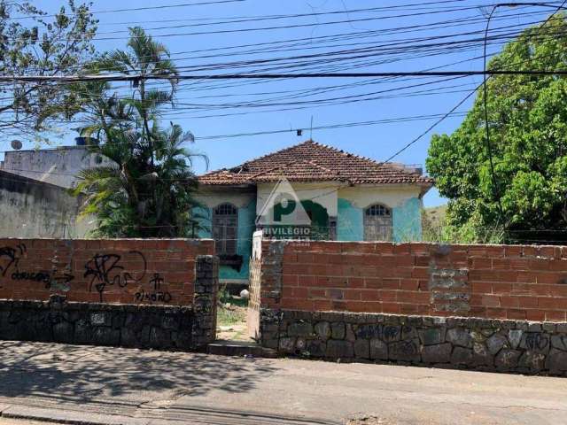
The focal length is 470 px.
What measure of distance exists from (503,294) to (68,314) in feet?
24.3

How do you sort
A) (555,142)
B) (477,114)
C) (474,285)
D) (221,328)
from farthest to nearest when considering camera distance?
(477,114)
(555,142)
(221,328)
(474,285)

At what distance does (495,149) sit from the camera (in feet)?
56.1

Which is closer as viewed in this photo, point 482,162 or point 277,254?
point 277,254

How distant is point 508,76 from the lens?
61.5 ft

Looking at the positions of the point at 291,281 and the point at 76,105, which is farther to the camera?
the point at 76,105

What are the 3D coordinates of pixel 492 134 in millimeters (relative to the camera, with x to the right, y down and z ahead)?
(7664, -2880, 17359)

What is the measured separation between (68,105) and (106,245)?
14.9 ft

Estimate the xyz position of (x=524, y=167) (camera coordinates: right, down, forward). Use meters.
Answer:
(7.95, -1.47, 15.57)

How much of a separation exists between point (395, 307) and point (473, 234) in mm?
6270

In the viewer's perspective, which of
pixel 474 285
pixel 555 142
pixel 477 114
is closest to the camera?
pixel 474 285

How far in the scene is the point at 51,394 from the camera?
18.5 feet

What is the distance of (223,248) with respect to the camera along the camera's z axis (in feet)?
61.3

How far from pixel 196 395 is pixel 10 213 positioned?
14.4 metres

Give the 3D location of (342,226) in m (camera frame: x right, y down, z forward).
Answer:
(2.24, 0.52, 17.95)

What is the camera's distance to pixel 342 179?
1692 cm

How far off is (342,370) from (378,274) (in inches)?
63.8

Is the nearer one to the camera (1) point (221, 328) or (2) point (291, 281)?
(2) point (291, 281)

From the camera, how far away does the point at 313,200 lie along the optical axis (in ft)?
57.5

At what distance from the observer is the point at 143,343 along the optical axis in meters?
8.18

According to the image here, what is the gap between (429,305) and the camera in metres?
7.42

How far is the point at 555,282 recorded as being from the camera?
23.5 feet

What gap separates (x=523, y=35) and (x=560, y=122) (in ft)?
24.1
